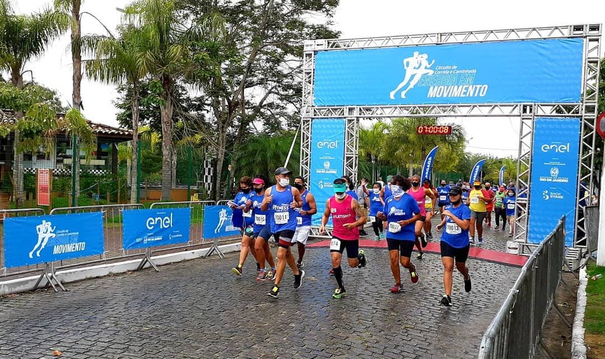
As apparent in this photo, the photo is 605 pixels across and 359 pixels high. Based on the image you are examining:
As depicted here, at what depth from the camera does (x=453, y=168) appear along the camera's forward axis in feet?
191

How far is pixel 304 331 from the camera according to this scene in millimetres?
6535

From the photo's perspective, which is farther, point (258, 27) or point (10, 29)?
point (258, 27)

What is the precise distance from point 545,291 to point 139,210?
23.7 feet

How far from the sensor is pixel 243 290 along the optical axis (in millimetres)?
8703

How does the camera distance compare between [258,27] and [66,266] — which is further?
[258,27]

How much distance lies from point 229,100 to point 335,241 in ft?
58.2

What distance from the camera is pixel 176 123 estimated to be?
2594cm

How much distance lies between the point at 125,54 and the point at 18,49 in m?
3.30

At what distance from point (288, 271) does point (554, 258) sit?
189 inches

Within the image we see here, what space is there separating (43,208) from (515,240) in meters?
13.7

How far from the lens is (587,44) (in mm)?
12977

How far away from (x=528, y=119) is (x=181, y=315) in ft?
34.3

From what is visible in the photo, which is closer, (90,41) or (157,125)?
(90,41)

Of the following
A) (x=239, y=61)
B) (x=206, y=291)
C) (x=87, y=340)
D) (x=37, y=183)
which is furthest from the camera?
(x=239, y=61)

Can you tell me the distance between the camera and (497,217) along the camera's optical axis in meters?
21.2

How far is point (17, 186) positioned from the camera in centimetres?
1748

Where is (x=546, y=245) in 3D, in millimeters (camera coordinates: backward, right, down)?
(-6766, 3048, 822)

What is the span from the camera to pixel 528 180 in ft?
45.1

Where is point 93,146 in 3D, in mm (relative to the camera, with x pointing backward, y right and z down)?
(-17609, -6786, -1084)

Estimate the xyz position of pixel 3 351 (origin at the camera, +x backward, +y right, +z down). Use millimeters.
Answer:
(-5594, -3087, 1779)

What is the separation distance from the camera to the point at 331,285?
9.34 meters

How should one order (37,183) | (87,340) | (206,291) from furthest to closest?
(37,183)
(206,291)
(87,340)
